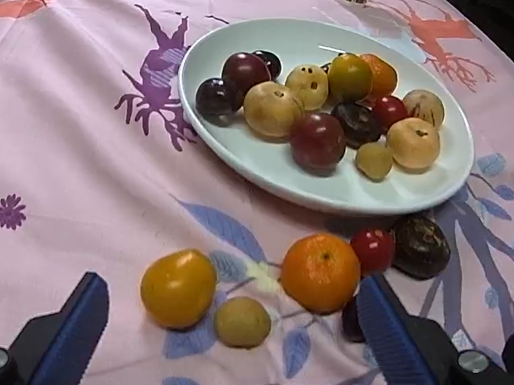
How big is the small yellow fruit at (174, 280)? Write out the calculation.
Actual span ~ 3.7 cm
Endpoints: (159, 259), (201, 317)
Span in the image = sqrt((201 - 159)**2 + (317 - 259)**2) = 72 px
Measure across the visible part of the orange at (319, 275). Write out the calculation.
Actual span ~ 4.3 cm
Endpoints: (306, 308), (335, 236)
Span in the image = sqrt((335 - 306)**2 + (308 - 236)**2) = 78 px
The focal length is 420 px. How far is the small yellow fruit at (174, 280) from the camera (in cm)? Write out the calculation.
Distance = focal length * actual span / span in the image = 420 * 3.7 / 72 = 21.6 cm
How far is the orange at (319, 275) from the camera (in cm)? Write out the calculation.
Distance = focal length * actual span / span in the image = 420 * 4.3 / 78 = 23.2 cm
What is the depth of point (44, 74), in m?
0.353
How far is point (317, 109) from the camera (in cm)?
34.5
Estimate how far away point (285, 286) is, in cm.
22.5
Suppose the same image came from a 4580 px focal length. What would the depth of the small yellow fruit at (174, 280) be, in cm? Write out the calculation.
Distance = focal length * actual span / span in the image = 4580 * 3.7 / 72 = 235.4 cm
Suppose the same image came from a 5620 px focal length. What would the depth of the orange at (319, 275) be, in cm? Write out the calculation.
Distance = focal length * actual span / span in the image = 5620 * 4.3 / 78 = 309.8 cm
